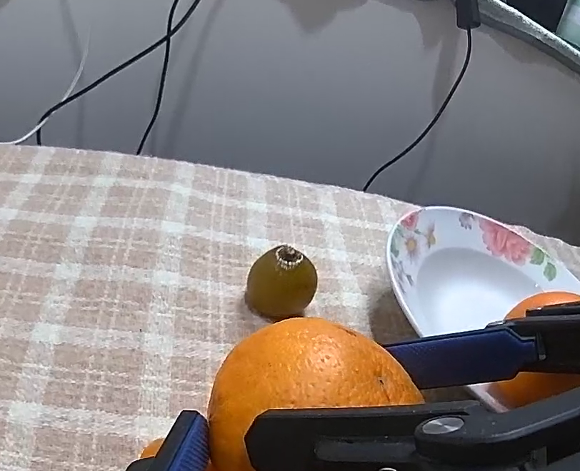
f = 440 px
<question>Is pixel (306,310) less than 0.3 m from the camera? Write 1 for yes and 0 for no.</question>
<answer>1</answer>
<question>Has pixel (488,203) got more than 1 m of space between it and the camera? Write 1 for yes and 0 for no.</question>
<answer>0</answer>
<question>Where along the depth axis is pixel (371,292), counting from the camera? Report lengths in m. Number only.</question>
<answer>0.239</answer>
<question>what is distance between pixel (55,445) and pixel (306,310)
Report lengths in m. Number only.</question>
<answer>0.133</answer>
